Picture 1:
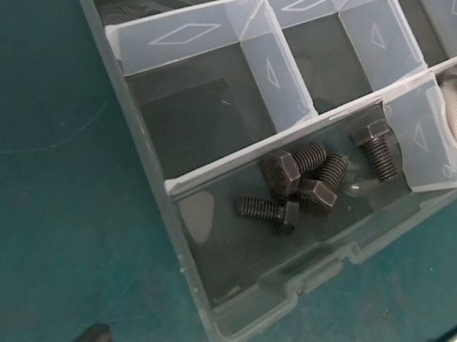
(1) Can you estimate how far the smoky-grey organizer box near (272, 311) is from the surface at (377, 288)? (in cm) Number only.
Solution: 8.8
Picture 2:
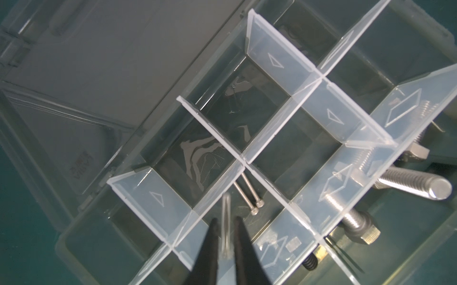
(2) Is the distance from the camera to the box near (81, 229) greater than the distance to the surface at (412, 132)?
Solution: yep
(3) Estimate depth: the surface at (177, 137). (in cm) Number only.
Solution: 16.2
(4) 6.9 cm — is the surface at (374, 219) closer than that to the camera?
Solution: nope
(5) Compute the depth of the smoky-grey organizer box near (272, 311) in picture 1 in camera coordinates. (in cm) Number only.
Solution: 18.1
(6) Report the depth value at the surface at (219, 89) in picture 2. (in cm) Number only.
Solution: 15.8
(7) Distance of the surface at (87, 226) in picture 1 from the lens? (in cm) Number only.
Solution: 22.1
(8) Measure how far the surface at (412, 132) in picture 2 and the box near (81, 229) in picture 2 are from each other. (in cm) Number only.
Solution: 25.3
